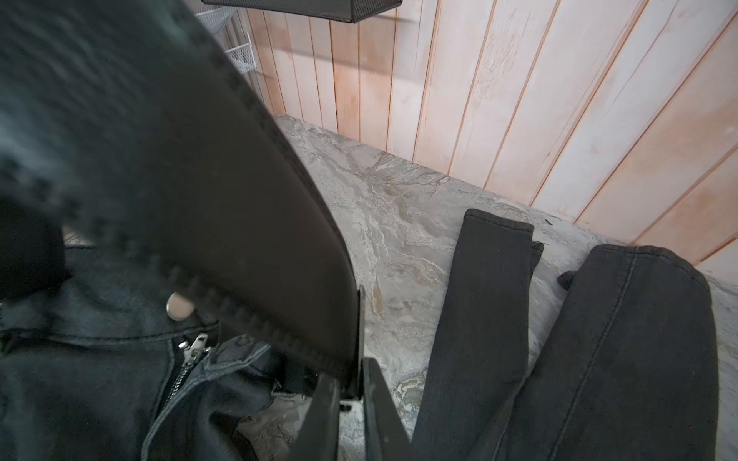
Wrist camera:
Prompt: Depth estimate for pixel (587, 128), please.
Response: It's 341 millimeters away.

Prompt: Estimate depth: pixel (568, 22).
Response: It's about 300 millimeters away.

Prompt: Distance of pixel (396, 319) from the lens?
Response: I'd say 338 millimeters.

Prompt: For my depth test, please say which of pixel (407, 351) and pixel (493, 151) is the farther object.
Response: I think pixel (493, 151).

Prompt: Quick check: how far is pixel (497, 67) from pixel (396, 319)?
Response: About 360 millimeters.

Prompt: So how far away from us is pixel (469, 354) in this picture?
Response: Looks like 293 millimeters.

